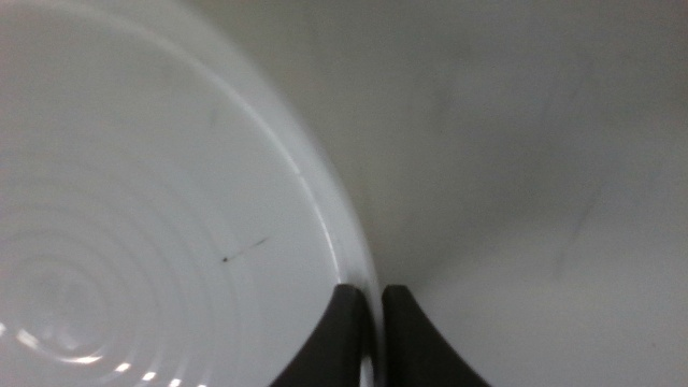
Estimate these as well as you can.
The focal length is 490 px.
(1) Would the surface at (574, 196) be more than 2 inches from the camera in this shot? (Y/N)
Solution: Y.
(2) depth from camera for the surface at (342, 192)
Round it.
Solution: 5 inches.
(3) Can you tell if the shallow round white bowl at (140, 237) is more than 10 inches away from the camera? (Y/N)
Solution: N.
(4) Using depth, how far is the shallow round white bowl at (140, 237) from the surface at (574, 196)? Round it.
Solution: 5 inches.
(5) how far between the surface at (166, 68) and the surface at (204, 315)
Round it.
Solution: 3 inches.
(6) Need depth of the surface at (166, 68) from the camera. Round it.
Solution: 5 inches.
(7) Give me the range from the camera to the surface at (518, 102). Round it.
Solution: 5 inches.
(8) What's the depth to the surface at (192, 309)? Round it.
Solution: 5 inches.
